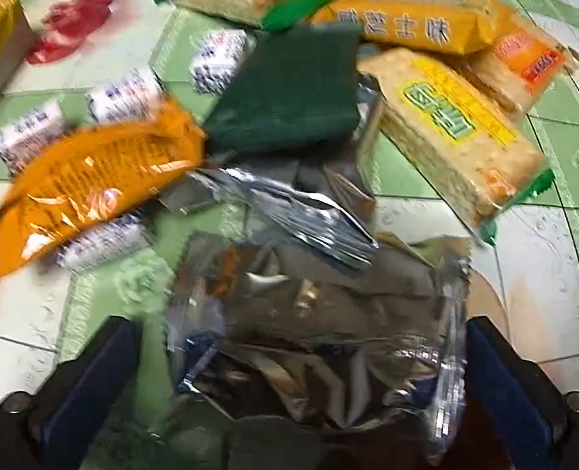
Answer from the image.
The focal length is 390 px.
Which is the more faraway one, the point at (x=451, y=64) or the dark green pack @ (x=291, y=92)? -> The point at (x=451, y=64) is deeper.
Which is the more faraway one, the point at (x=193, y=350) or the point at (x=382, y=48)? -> The point at (x=382, y=48) is deeper.
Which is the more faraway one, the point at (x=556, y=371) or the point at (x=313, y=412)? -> The point at (x=556, y=371) is deeper.
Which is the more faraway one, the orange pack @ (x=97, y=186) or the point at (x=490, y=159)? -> The point at (x=490, y=159) is deeper.
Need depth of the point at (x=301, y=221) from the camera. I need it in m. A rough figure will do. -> I'd estimate 0.11 meters.
